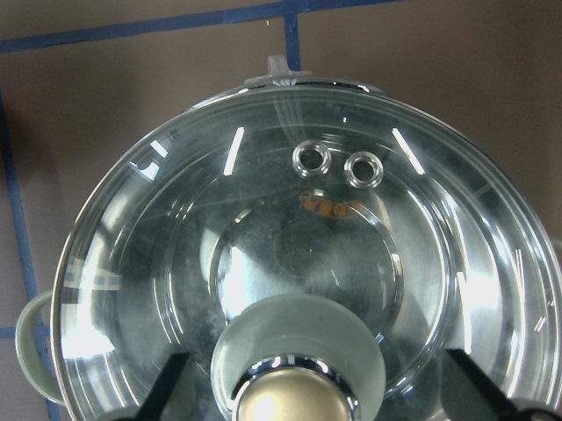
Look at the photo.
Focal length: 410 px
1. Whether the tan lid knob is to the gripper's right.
No
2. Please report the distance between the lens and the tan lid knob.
13.0 centimeters
